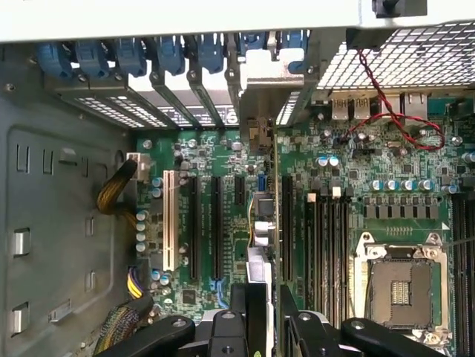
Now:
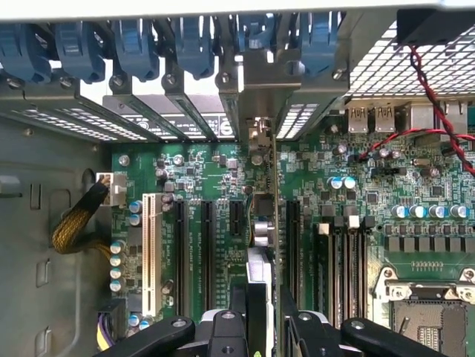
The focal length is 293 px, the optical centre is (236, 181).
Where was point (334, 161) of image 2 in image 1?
[321, 144]
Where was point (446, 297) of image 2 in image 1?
[414, 256]
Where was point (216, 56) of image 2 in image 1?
[225, 57]
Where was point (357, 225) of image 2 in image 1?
[339, 195]
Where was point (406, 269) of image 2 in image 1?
[381, 234]
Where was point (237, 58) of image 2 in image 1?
[239, 59]
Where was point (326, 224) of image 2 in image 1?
[314, 194]
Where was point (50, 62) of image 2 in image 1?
[109, 62]
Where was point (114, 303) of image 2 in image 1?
[139, 261]
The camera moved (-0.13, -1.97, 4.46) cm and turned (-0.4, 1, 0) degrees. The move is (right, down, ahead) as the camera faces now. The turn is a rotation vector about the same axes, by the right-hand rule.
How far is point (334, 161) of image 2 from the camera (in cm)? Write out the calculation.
Same point in image 1: (321, 144)
Lens distortion: small
With the camera's turn undone = (321, 144) rotated by (0.4, -1, 0) degrees = (316, 142)
Parallax in y = 142 - 161 = -19 px
Pixels from centre = 142 - 181 = -39 px
Depth = (focal length · move down - pixels from centre · move ahead) / parallax = (293 · (-1.97) - (-39) · 4.46) / (-19) = (-577.21 - (-173.94)) / (-19) = -403.27 / (-19) = 21.2 cm
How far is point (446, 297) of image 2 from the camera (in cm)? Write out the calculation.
Same point in image 1: (414, 256)
Lens distortion: small
With the camera's turn undone = (414, 256) rotated by (0.4, -1, 0) degrees = (407, 253)
Parallax in y = 253 - 297 = -44 px
Pixels from centre = 253 - 181 = 72 px
Depth = (focal length · move down - pixels from centre · move ahead) / parallax = (293 · (-1.97) - 72 · 4.46) / (-44) = (-577.21 - 321.12) / (-44) = -898.33 / (-44) = 20.4 cm
